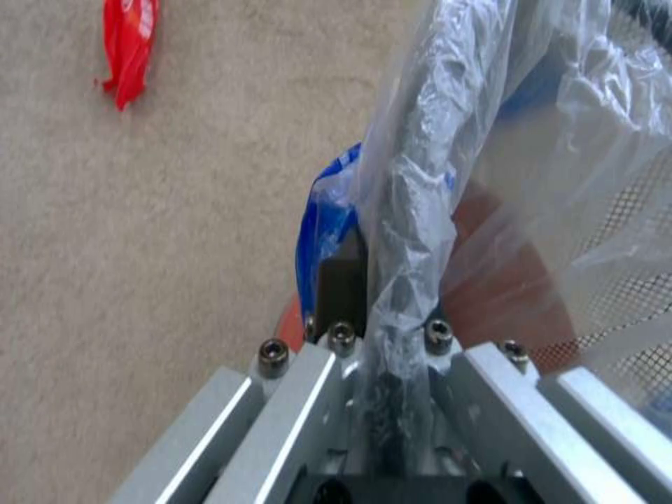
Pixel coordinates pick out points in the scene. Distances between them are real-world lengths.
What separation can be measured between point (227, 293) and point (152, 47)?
25.2cm

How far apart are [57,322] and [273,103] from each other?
11.47 inches

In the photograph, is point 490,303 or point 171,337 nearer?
point 490,303

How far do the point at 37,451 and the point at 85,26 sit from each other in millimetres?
345

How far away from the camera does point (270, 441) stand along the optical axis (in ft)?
0.214

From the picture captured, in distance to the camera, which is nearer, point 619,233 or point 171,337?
point 619,233

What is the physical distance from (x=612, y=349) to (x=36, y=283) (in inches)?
17.63

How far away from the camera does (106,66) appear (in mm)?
393

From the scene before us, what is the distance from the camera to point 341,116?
18.52 inches

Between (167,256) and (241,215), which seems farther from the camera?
(241,215)

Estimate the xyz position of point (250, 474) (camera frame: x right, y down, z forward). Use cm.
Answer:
(-1.5, 2.9, 6.0)

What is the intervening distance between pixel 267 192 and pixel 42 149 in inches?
9.02

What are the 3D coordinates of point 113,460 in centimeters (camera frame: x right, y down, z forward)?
(-19.5, 13.6, 29.5)

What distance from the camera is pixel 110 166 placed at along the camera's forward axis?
364 mm

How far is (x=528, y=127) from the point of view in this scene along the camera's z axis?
5.99 inches

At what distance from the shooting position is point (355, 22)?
52.7cm

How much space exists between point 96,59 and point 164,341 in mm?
264

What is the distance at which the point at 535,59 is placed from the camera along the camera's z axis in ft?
0.425

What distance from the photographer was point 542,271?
183 millimetres

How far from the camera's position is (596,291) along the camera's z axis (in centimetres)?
18.3

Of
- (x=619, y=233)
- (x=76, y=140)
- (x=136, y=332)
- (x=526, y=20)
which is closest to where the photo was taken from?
(x=526, y=20)

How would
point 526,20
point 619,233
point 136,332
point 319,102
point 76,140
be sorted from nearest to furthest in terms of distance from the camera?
point 526,20, point 619,233, point 136,332, point 76,140, point 319,102

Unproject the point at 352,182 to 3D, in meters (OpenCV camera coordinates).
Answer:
(0.006, -0.022, 0.146)
